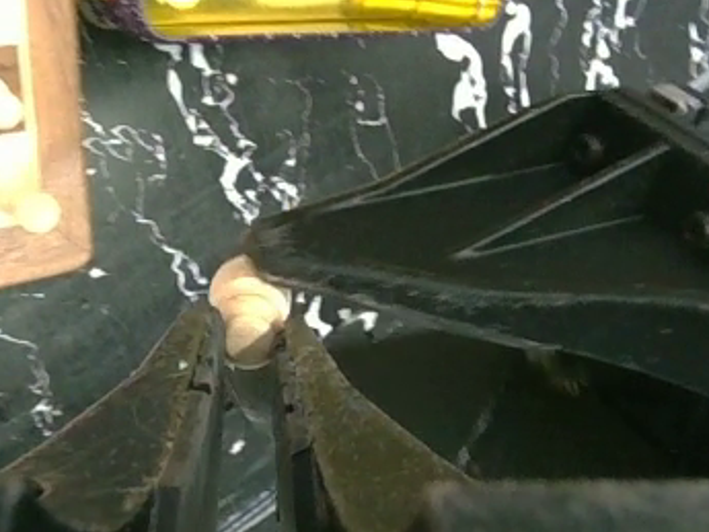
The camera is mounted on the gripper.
(1) Need depth of the point at (161, 171) from the camera. (Unit: millimeters) Leave out the unit.
Solution: 360
(2) Give me the depth of the point at (233, 202). (Unit: millimeters) Leave out the unit.
Solution: 389
(3) distance from camera to the point at (586, 467) (millimeters)? Leave out the unit.
Solution: 185
(4) does the point at (346, 255) exceed 340 mm in distance from the camera
True or false?
Solution: false
(5) Kindly provide the distance between the point at (405, 424) and the point at (233, 202). (Unit: millimeters) Leave out the unit.
Solution: 223
(6) i need the depth for the point at (405, 424)
(Unit: millimeters) Leave out the unit.
Solution: 184
(7) The point at (492, 165) is how far from the camera (millimeters)? Leave out the unit.
Solution: 181
(8) Find out if the point at (346, 366) is farther than 110 mm from the camera
True or false?
Solution: true
